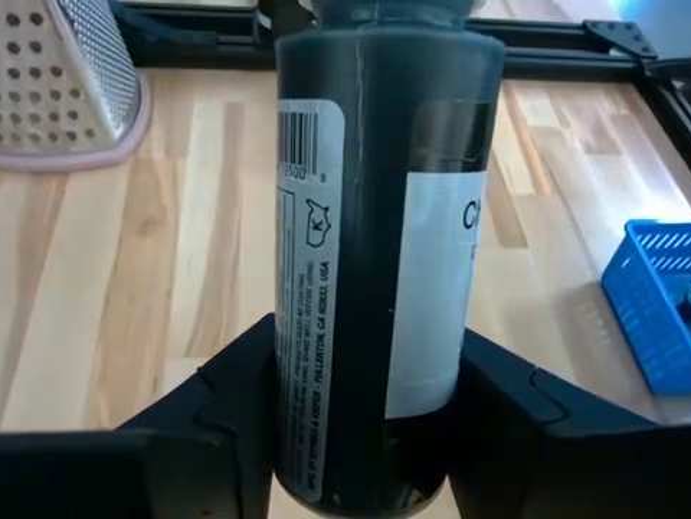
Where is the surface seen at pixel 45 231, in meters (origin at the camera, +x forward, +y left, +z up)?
(0.317, 0.212, 0.020)

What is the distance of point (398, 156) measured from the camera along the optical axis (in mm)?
61

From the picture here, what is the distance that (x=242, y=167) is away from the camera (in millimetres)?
373

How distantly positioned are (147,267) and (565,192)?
1.112 ft

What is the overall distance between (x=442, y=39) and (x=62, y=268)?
1.055 ft

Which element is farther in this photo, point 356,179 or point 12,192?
point 12,192

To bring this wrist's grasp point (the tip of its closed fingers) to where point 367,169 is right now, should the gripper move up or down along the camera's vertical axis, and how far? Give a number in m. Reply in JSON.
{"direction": "up", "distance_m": 0.030}

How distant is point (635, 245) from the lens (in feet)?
1.02

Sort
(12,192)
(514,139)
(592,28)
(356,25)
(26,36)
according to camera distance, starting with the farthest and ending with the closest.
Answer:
(592,28) > (514,139) > (12,192) > (26,36) > (356,25)

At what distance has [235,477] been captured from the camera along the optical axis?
0.06 metres

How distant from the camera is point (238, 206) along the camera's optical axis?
1.155 feet

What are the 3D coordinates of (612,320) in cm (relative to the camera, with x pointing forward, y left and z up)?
(34.4, -18.9, -4.3)

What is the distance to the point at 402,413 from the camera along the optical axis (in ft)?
0.24

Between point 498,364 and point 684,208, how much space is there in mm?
430

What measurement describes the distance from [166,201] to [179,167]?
3.4 centimetres

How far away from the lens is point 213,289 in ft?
1.03

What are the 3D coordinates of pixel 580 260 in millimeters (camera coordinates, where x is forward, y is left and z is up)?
(369, -179, 0)

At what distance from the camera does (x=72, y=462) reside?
34mm

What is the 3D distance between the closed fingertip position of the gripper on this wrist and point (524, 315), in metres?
0.26

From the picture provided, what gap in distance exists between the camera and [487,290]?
34.3 centimetres

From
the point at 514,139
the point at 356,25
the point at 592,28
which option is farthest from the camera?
the point at 592,28

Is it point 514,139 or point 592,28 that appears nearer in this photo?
point 514,139

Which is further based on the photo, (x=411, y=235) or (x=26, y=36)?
(x=26, y=36)

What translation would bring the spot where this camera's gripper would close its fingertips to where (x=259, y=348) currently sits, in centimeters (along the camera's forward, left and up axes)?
(-2.5, 1.9, 0.2)

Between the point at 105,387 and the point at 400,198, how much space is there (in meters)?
0.27

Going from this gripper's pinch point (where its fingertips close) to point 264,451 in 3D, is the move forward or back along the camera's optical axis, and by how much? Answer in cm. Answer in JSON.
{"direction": "back", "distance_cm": 3.2}

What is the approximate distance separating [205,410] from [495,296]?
30.6 cm
